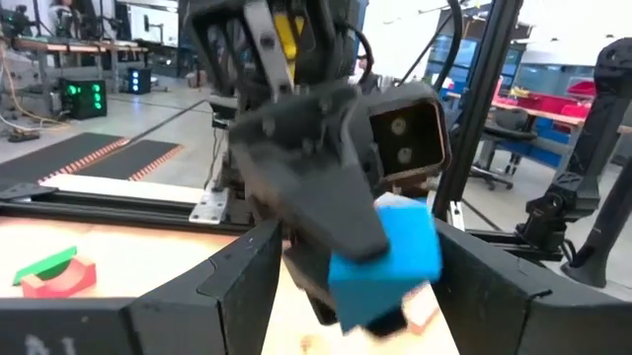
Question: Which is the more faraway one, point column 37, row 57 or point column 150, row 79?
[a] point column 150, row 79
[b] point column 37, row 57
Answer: a

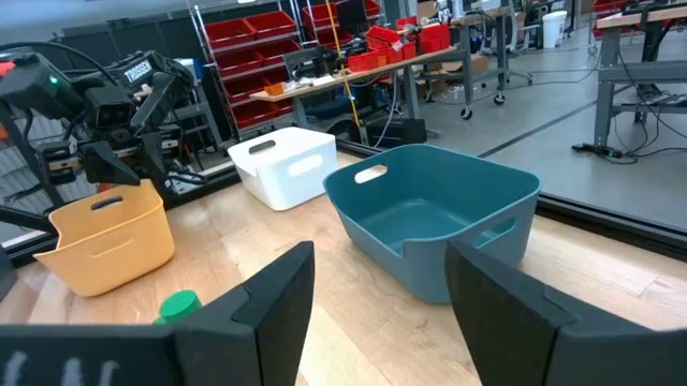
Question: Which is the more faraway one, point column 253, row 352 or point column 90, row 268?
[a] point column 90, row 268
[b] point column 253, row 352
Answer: a

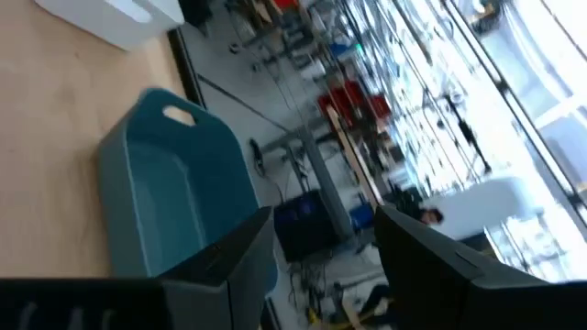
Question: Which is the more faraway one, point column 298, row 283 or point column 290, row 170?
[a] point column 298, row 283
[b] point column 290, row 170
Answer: b

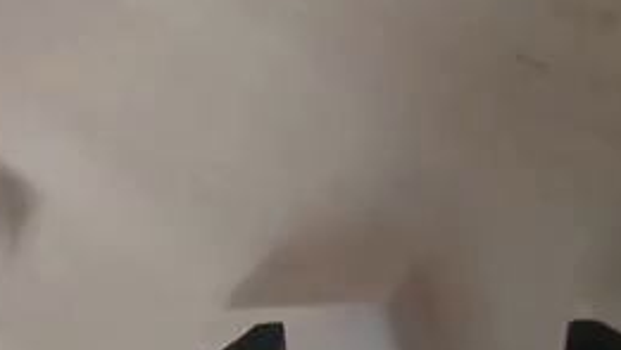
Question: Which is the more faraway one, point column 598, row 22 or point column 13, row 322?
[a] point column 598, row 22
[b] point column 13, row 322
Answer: b

